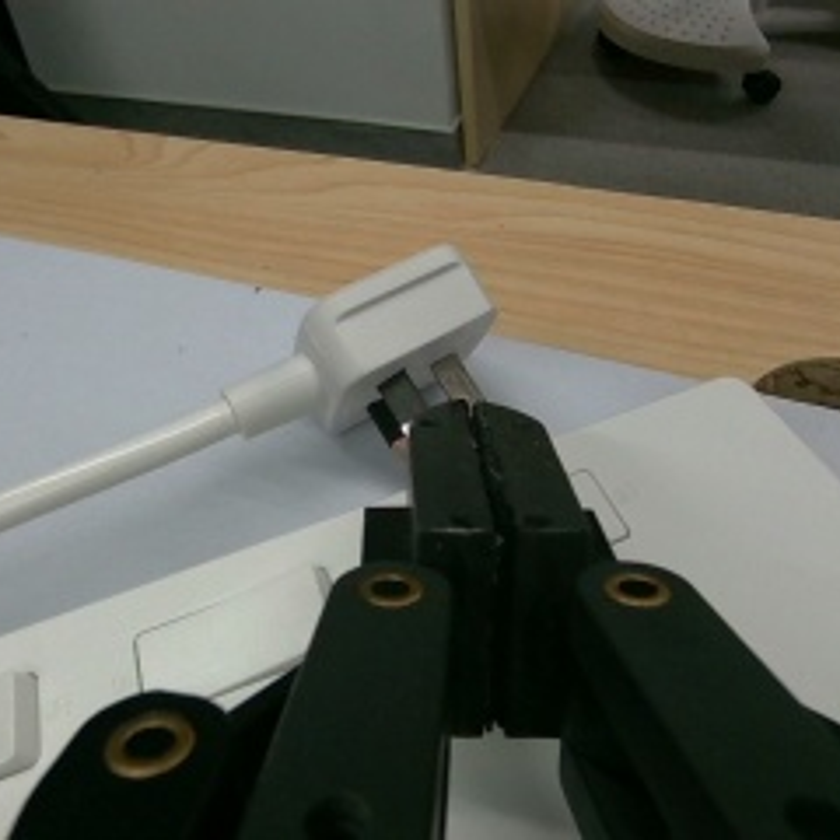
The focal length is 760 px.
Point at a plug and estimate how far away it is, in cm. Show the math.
Position in the image: (407, 316)
Edges: (240, 422), (475, 278)
Size in the image = √((475 − 240)² + (422 − 278)²) = 276 px
Physical size ≈ 5.1 cm
Distance from the camera = focal length × physical size ÷ size in the image = 760 × 5.1 ÷ 276 = 14.0 cm
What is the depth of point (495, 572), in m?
0.076
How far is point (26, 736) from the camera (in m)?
0.102
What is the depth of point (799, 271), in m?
0.215
